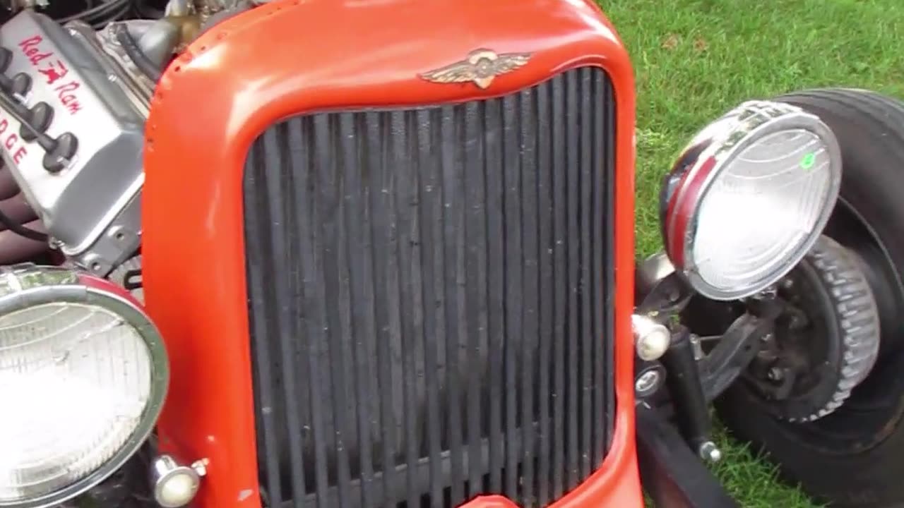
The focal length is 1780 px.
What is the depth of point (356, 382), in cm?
160.1
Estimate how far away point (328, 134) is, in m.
1.514
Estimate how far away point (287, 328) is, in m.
1.552
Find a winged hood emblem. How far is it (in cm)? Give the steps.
Pixel: (477, 68)
Edges: (421, 77), (530, 58)
Span in the image = √((530 - 421)² + (77 - 58)²) = 111 px
True span ≈ 9.6 cm
Distance from the camera = focal length · true span / span in the image = 1780 · 9.6 / 111 = 153.9 cm
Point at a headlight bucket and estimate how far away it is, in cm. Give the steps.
Pixel: (748, 197)
Edges: (689, 282), (810, 114)
Span in the image = √((810 - 689)² + (282 - 114)²) = 207 px
True span ≈ 20.2 cm
Distance from the camera = focal length · true span / span in the image = 1780 · 20.2 / 207 = 173.7 cm
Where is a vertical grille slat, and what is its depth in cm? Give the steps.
Pixel: (558, 277)
Edges: (558, 79), (558, 494)
Span in the image = 494 - 79 = 415 px
True span ≈ 39.2 cm
Distance from the camera = focal length · true span / span in the image = 1780 · 39.2 / 415 = 168.1 cm
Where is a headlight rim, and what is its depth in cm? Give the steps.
Pixel: (707, 173)
Edges: (674, 265), (796, 106)
Span in the image = √((796 - 674)² + (265 - 106)²) = 200 px
True span ≈ 19.2 cm
Distance from the camera = focal length · true span / span in the image = 1780 · 19.2 / 200 = 170.9 cm
